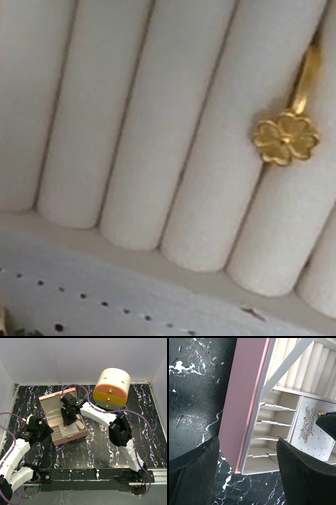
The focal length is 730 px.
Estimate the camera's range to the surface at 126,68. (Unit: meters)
0.131 m
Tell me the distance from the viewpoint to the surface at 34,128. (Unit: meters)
0.137 m
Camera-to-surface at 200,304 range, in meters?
0.136 m
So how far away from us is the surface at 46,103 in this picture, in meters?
0.135 m
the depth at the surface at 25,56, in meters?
0.133 m
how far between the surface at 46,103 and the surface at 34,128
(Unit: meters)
0.005 m
